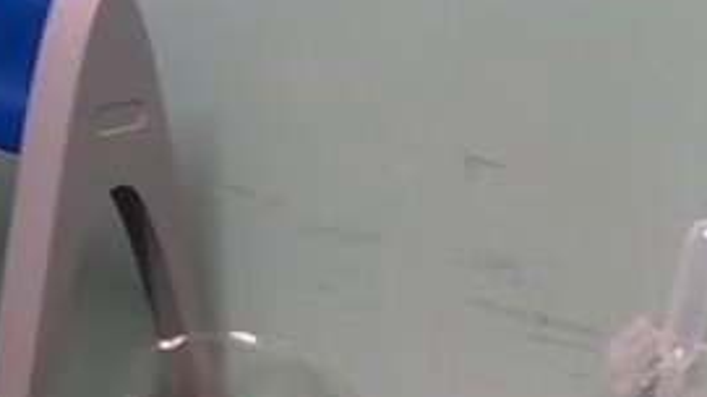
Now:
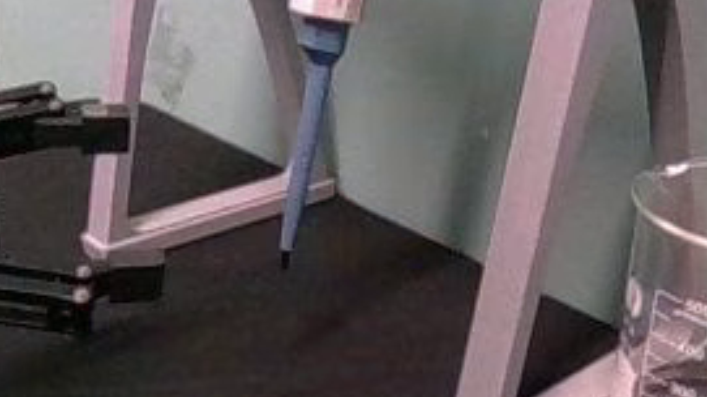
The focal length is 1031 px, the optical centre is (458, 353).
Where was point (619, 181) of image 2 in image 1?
[144, 341]
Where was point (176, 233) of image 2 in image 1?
out of view
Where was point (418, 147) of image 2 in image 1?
out of view
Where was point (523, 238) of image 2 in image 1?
out of view
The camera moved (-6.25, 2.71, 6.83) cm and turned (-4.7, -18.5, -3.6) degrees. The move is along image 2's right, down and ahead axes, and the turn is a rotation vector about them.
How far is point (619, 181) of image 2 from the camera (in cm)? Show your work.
In image 1: (144, 341)
Lens distortion: small
With the camera's turn undone = (144, 341) rotated by (4.7, 18.5, 3.6) degrees = (489, 249)
Shift in x = 489 - 619 = -130 px
Pixels from centre = 489 - 458 = 31 px
Depth = (focal length * move right - pixels from centre * move ahead) / shift = (1031 * (-6.25) - 31 * 6.83) / (-130) = (-6443.75 - 211.73) / (-130) = -6655.48 / (-130) = 51.2 cm
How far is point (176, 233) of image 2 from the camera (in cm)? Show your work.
In image 1: out of view, so can't triangulate
Depth by eye ~ 59.4 cm
